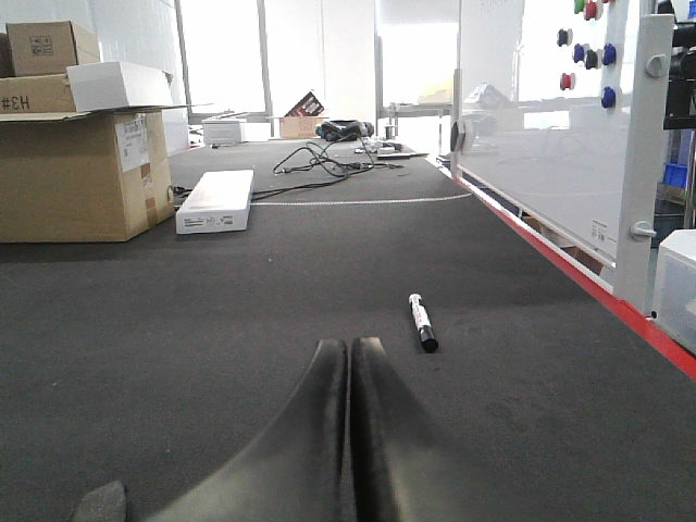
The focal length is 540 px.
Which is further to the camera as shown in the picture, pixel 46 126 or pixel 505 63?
pixel 505 63

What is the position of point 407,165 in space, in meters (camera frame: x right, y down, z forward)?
(0.239, -0.303, 2.055)

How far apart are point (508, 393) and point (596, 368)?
0.11m

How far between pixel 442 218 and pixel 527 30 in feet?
1.37

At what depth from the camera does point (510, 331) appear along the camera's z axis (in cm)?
62.2

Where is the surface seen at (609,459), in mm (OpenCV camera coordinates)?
(197, 159, 403)

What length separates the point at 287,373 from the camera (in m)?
0.54

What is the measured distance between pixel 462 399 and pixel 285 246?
57.4 cm

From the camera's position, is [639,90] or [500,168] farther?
[500,168]

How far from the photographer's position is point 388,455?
78 millimetres

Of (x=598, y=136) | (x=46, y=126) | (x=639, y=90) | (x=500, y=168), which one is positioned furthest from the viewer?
(x=500, y=168)

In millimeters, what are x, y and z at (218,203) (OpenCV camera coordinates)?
(-275, -90, 1172)

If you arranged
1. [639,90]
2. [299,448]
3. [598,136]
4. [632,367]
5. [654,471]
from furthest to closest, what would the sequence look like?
1. [598,136]
2. [639,90]
3. [632,367]
4. [654,471]
5. [299,448]

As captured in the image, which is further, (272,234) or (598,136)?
(272,234)

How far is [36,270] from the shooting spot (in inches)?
35.88

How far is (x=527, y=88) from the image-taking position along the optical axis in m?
1.12

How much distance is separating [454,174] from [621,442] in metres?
1.42

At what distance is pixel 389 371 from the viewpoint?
0.358ft

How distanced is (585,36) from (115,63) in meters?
0.77

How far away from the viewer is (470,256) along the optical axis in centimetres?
91.0

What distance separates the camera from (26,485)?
0.40 metres

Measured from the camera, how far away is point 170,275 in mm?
860

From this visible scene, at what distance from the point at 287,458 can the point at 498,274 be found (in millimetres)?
776
